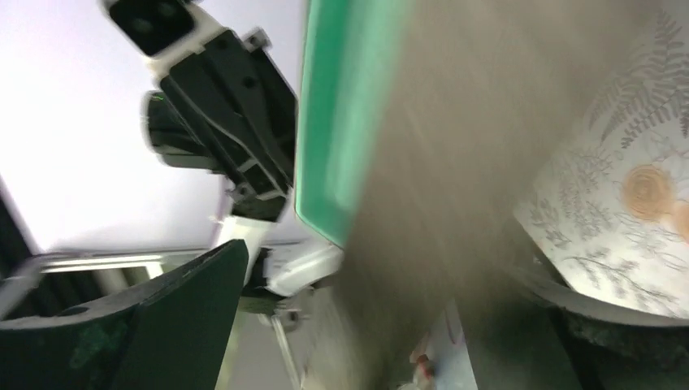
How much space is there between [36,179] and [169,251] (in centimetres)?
33.1

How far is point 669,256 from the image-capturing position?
0.227m

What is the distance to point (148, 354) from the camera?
7.7 cm

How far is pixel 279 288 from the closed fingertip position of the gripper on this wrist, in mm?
412

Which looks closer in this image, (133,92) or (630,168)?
(630,168)

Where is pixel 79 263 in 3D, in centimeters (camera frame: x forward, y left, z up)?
(88.8, 68.6, -16.5)

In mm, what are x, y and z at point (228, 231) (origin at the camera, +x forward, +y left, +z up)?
(413, 140, -39)

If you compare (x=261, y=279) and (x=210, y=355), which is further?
(x=261, y=279)

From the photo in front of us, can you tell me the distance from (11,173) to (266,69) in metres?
0.887

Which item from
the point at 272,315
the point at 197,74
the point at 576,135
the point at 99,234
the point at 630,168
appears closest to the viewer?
the point at 197,74

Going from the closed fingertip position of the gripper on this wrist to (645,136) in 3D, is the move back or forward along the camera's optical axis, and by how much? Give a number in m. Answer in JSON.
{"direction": "forward", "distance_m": 0.090}

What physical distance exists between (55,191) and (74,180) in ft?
0.186

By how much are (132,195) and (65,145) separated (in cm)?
16.9

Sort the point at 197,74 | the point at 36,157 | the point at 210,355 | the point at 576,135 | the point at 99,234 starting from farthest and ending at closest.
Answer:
1. the point at 99,234
2. the point at 36,157
3. the point at 576,135
4. the point at 197,74
5. the point at 210,355

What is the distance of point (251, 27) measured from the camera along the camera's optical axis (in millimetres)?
617

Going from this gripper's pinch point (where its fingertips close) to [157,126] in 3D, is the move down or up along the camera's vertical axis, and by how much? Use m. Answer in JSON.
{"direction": "up", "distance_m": 0.079}

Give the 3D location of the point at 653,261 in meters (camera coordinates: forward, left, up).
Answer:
(0.239, -0.210, -0.043)

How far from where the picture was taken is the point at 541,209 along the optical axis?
363mm

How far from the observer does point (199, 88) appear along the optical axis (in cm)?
21.2

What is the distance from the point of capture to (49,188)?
81.4 centimetres

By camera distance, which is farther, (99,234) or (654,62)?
(99,234)

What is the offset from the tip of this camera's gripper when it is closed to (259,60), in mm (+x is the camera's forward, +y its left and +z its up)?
(94, 61, 115)

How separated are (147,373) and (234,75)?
0.587 feet

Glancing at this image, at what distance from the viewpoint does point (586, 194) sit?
0.299 metres

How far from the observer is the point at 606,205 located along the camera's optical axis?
27.7cm

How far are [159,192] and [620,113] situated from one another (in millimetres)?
888

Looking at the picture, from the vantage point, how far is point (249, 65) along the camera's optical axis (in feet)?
0.704
